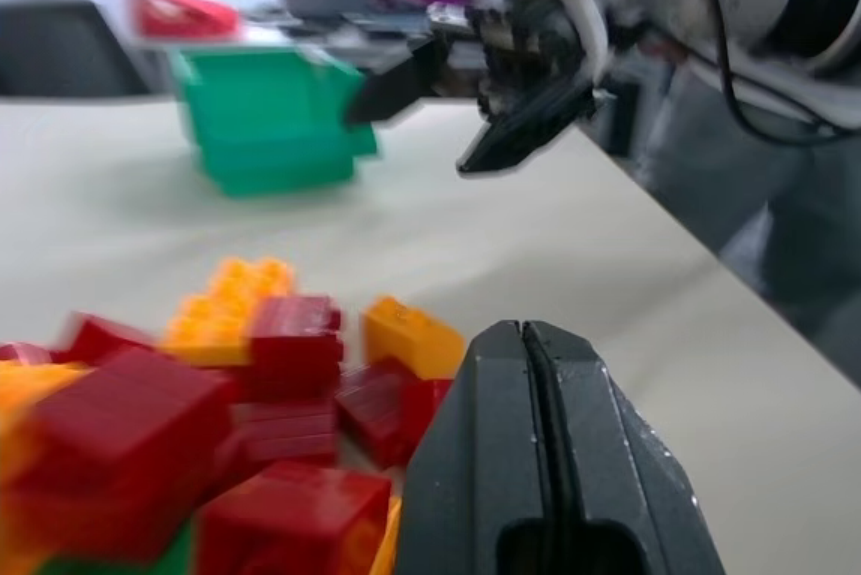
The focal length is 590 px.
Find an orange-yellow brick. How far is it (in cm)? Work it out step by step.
Pixel: (404, 332)
Edge pixels: (405, 364), (421, 310)
Apparent size = sqrt((421 - 405)^2 + (364 - 310)^2) = 56 px
True size ≈ 2.3 cm
Depth = focal length * true size / apparent size = 590 * 2.3 / 56 = 24.2 cm
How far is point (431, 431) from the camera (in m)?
0.07
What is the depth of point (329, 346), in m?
0.22
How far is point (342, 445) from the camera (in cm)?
21.4
